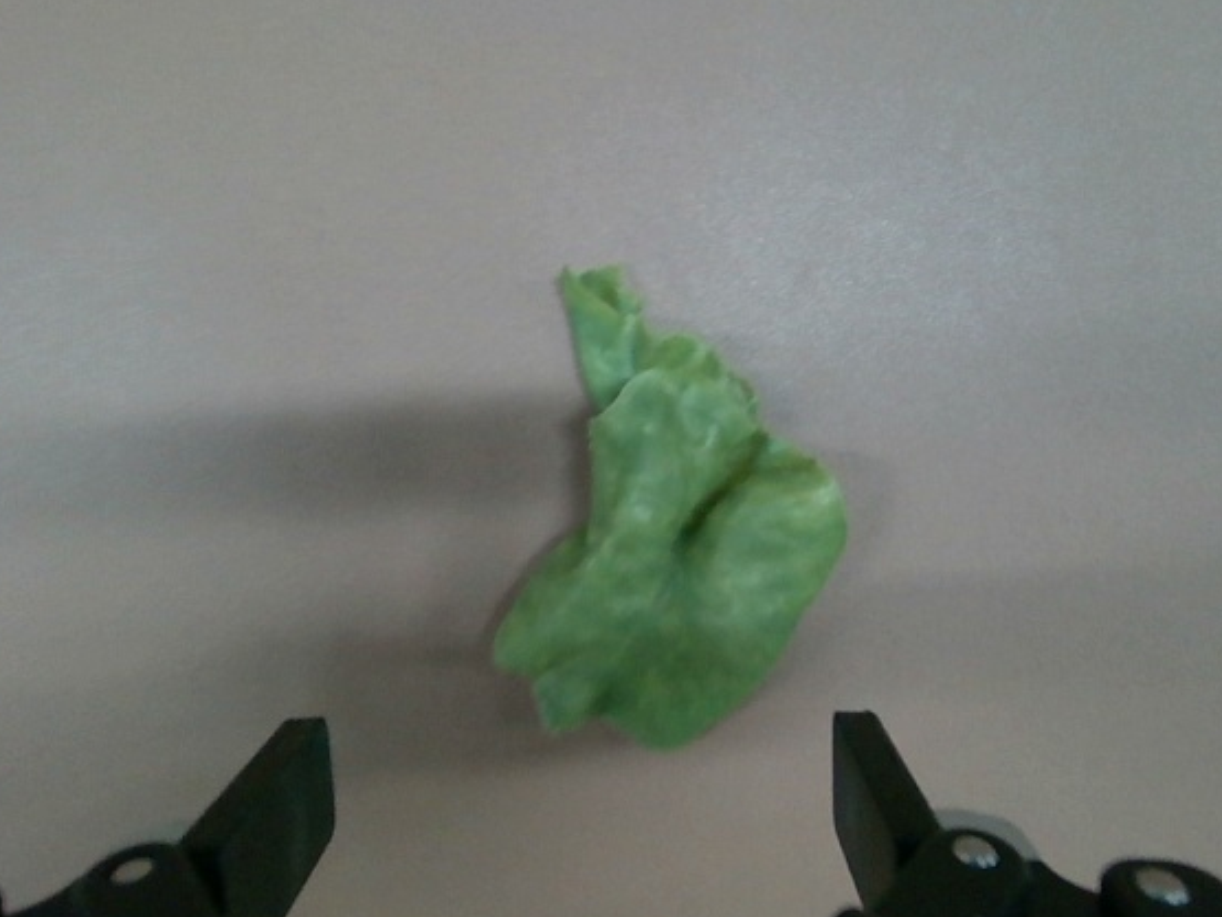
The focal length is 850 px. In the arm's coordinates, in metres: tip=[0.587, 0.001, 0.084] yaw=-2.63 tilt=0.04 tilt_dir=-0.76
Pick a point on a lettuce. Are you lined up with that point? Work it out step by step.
Lettuce: at (680, 577)
Going straight down, the gripper lands at: (600, 629)
Gap right in the image: about 0.021 m
Gap up in the image: about 0.012 m
Image right, in the arm's axes = (cos(yaw), sin(yaw)) = (cos(-2.63), sin(-2.63)) = (-0.872, -0.490)
Image up, in the arm's axes = (-sin(yaw), cos(yaw)) = (0.490, -0.872)
Move = gap right * image right + gap up * image up = 0.021 * (-0.872, -0.490) + 0.012 * (0.490, -0.872) = (-0.012, -0.021) m
Target = tip + move = (0.587, 0.001) + (-0.012, -0.021) = (0.575, -0.020) m
Distance to move = sqrt((-0.012)^2 + (-0.021)^2) = 0.024 m
Lined up (within 0.02 m)? 0.024 >= 0.02, so no
